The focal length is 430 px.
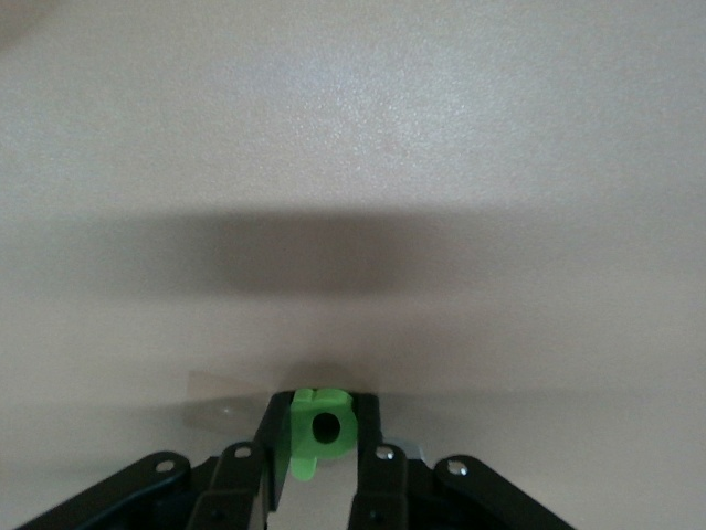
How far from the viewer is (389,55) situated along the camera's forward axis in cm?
13.5

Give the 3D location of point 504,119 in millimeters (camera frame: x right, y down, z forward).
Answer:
(49, -47, 137)

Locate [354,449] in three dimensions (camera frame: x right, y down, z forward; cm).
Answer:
(0.0, 6.9, 15.9)

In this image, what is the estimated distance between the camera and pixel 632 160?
0.138 metres

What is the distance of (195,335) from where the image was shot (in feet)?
0.504

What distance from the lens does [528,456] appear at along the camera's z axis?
0.518 feet

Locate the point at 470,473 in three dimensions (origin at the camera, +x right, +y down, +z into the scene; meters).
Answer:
(0.029, 0.052, 0.105)

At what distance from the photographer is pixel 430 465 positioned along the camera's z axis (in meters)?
0.160

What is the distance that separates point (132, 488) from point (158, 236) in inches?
3.17

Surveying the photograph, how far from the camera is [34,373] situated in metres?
0.158

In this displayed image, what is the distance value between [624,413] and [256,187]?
0.506 feet

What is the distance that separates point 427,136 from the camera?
0.139 m

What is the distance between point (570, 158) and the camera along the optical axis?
13.9 centimetres

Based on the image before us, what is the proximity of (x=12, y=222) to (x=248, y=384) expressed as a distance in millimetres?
100

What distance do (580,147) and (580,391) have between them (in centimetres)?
8.6

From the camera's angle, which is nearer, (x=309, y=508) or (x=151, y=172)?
(x=151, y=172)

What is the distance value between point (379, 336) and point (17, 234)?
132 millimetres

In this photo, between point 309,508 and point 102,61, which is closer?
point 102,61

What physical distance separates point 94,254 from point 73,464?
0.276 feet

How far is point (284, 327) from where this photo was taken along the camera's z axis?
0.152 meters
